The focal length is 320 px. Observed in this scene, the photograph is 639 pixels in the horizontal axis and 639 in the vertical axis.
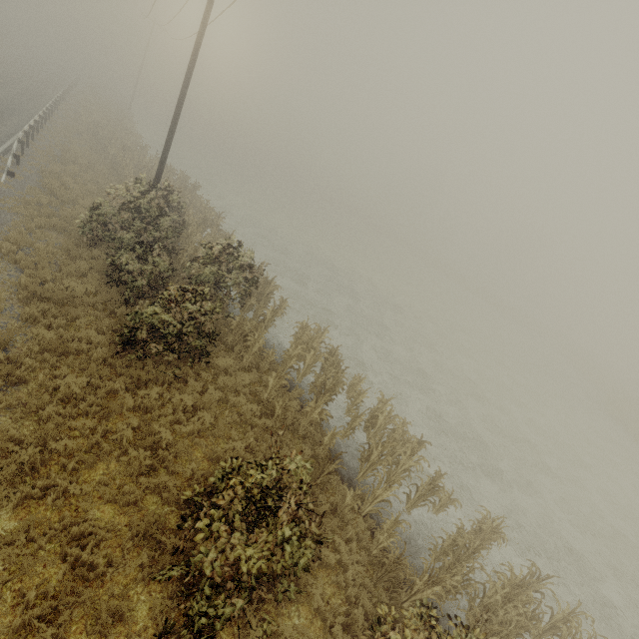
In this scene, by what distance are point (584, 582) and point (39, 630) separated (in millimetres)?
16025

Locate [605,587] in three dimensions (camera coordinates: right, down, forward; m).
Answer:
(10.57, 9.90, 11.80)

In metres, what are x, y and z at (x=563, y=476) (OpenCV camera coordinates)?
(13.37, 8.61, 17.50)

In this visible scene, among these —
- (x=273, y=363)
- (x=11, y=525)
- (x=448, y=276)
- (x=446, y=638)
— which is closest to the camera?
(x=446, y=638)

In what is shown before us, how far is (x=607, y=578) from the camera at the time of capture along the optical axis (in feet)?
40.3

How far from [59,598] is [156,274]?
9194 mm

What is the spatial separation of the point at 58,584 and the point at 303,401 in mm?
8038

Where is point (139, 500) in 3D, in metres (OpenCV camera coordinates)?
(-3.78, 3.80, 6.71)

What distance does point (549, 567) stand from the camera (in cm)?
1130

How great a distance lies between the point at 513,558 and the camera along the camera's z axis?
35.6 ft

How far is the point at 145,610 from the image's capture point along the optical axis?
5.59 meters

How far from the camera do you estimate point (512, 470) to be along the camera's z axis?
15516 millimetres

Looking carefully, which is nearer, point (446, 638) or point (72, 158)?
point (446, 638)

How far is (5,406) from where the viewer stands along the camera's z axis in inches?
279

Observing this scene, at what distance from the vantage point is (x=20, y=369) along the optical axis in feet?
25.1

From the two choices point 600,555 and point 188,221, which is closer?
point 600,555

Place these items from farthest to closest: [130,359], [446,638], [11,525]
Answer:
1. [130,359]
2. [11,525]
3. [446,638]

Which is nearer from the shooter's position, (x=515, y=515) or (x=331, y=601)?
(x=331, y=601)

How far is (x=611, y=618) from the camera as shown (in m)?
10.7
